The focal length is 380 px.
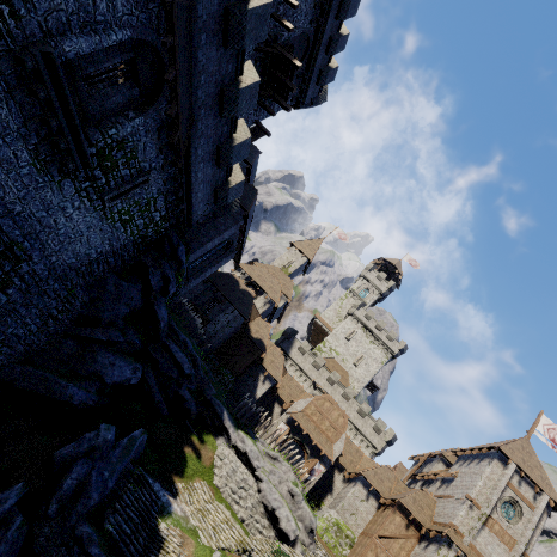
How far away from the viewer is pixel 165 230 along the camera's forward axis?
20917 millimetres

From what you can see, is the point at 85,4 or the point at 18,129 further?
the point at 18,129

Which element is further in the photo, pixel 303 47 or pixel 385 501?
pixel 385 501

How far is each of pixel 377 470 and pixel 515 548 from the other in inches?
468

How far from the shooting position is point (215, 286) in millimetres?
35826

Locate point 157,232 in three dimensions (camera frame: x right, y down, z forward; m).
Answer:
(-6.53, -2.46, 20.49)

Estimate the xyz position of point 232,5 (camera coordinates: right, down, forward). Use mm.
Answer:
(-1549, -9142, 12884)

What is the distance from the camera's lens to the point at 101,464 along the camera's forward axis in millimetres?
17297

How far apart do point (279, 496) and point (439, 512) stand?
16578 millimetres

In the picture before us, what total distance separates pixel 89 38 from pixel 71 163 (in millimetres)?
3947

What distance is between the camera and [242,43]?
13928 mm

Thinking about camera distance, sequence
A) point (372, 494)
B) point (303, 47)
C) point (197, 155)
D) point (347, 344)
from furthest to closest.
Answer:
point (347, 344) > point (372, 494) > point (303, 47) > point (197, 155)

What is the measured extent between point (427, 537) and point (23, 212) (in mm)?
37256

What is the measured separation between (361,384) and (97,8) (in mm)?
59771

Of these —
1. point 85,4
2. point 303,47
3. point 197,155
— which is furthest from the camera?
point 303,47

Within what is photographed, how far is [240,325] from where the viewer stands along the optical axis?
121 feet

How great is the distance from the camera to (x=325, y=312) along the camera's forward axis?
228ft

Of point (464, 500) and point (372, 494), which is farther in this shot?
point (372, 494)

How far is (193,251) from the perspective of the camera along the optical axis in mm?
24682

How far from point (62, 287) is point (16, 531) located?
970cm

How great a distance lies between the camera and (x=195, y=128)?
1613 centimetres

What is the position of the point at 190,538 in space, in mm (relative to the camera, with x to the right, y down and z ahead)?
(-4460, 13177, 19189)

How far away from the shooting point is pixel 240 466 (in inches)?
1077
